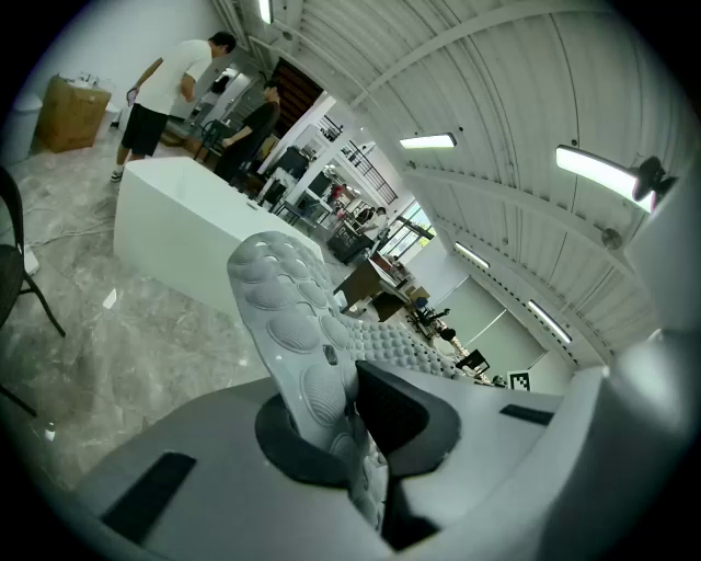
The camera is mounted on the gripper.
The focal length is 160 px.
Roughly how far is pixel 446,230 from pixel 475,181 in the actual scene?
About 9.5 feet.
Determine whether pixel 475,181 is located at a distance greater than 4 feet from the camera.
Yep.
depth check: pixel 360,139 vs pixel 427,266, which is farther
Pixel 427,266.
